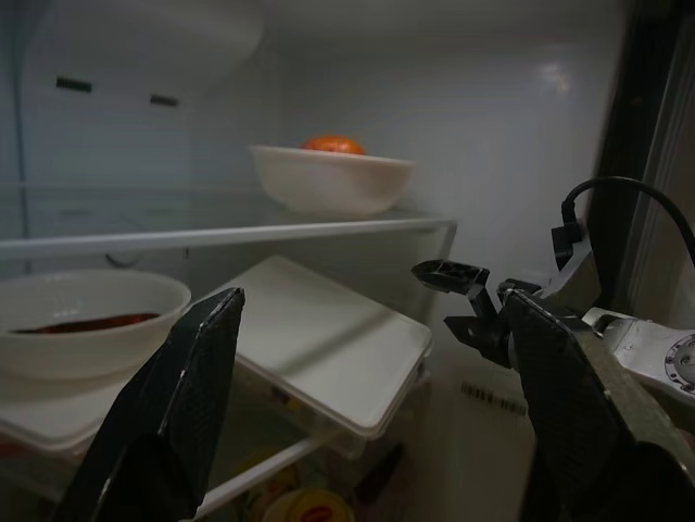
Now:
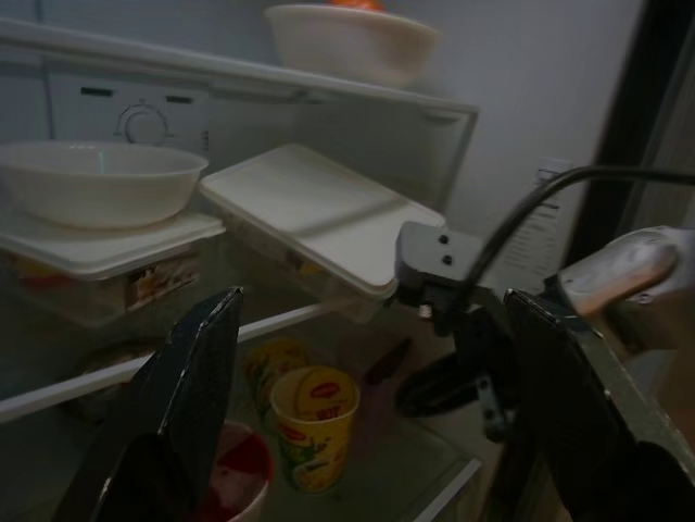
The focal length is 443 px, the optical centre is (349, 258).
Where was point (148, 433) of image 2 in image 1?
on the gripper
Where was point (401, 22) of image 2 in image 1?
[379, 160]
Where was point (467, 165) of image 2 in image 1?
hidden
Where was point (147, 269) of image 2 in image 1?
hidden
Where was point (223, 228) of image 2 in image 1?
hidden
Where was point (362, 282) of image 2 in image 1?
[351, 423]
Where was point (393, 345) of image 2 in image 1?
[384, 452]
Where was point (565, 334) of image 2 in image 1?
on the gripper
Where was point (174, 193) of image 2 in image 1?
[155, 334]
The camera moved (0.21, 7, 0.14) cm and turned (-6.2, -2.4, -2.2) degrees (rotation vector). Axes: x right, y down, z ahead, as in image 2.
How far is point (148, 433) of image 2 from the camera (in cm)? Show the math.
Match in image 1: it moves with the camera, so can't triangulate
Estimated depth ≈ 6.3 cm
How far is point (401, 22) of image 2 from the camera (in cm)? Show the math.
Match in image 1: (379, 160)
Lens distortion: small
With the camera's turn undone = (379, 160) rotated by (6.2, 2.4, 2.2) degrees = (404, 109)
Parallax in y = 109 - 22 = 87 px
Pixels from centre = 109 - 258 = -149 px
Depth = (focal length · move down - pixels from centre · move ahead) / parallax = (443 · 7 - (-149) · 0.14) / 87 = (3101 - (-20.86)) / 87 = 3121.86 / 87 = 35.9 cm
